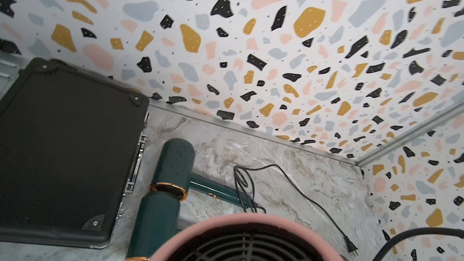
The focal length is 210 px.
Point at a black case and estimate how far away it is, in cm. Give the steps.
Pixel: (37, 176)
Edge pixels: (14, 241), (78, 69)
Apparent size = √((78 - 14)² + (241 - 69)²) = 184 px
Actual size ≈ 29.2 cm
Distance = focal length · actual size / apparent size = 210 · 29.2 / 184 = 33.3 cm
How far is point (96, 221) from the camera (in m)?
0.329
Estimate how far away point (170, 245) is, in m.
0.078
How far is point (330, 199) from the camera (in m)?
0.746
